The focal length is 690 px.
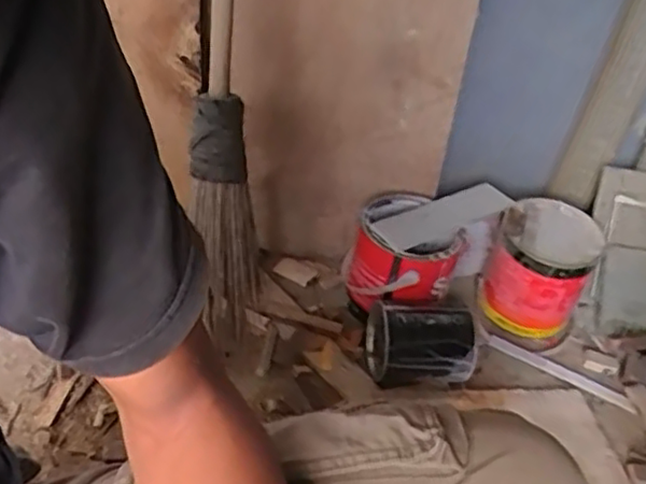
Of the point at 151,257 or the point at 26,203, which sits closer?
the point at 26,203

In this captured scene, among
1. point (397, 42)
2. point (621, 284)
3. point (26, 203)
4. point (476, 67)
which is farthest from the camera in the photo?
point (476, 67)

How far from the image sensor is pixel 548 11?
98.5 cm

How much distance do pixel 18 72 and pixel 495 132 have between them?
1.06 metres

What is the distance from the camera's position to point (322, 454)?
0.42 meters

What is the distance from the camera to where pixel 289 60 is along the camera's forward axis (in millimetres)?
940

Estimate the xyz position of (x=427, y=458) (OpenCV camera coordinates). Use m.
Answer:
(0.062, 0.129, 0.407)

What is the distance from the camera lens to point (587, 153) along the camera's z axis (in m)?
1.07

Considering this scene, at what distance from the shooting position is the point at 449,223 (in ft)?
3.31

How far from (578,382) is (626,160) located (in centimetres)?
39.0

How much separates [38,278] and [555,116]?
97.1cm

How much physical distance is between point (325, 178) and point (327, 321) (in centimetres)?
23.1

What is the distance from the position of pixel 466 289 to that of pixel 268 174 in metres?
0.38

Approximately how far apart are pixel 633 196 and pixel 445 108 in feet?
1.15

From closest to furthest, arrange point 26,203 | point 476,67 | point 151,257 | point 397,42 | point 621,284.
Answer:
point 26,203 → point 151,257 → point 397,42 → point 621,284 → point 476,67

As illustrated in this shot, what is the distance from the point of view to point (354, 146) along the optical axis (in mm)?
1041

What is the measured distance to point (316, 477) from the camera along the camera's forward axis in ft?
1.35

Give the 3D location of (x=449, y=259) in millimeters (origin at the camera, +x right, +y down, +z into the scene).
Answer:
(177, 25, 960)

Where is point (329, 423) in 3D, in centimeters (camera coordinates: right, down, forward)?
(0.4, 11.6, 43.8)

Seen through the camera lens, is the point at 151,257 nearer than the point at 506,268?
Yes

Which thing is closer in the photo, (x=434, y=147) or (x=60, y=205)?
(x=60, y=205)

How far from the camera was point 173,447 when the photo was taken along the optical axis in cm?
35.9

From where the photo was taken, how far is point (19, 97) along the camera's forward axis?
21.0cm
